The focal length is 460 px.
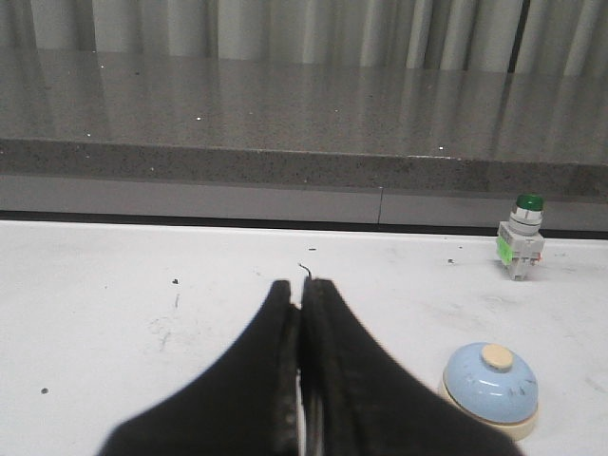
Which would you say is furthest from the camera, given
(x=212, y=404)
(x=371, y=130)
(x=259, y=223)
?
(x=371, y=130)

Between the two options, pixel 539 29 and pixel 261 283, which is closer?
pixel 261 283

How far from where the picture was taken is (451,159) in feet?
1.65

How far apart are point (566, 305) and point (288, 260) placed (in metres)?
0.26

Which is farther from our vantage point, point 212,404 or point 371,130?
point 371,130

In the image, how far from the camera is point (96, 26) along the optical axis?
1.04m

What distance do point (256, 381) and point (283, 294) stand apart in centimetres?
4.0

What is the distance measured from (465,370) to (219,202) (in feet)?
1.05

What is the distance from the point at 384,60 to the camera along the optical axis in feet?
3.63

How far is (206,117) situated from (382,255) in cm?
29.0

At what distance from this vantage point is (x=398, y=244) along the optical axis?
51.9 centimetres

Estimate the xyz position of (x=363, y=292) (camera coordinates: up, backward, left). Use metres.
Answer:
(-0.080, -0.436, -0.055)

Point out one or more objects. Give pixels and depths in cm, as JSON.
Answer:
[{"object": "bell", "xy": [491, 389], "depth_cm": 29.5}, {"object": "green-topped button", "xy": [522, 236], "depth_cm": 44.6}]

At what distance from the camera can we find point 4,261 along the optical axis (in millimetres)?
451

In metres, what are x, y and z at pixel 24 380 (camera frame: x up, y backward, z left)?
(-0.119, -0.322, 0.192)

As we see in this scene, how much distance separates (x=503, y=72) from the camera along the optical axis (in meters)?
1.08

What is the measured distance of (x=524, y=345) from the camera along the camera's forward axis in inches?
14.95

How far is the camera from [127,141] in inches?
19.74
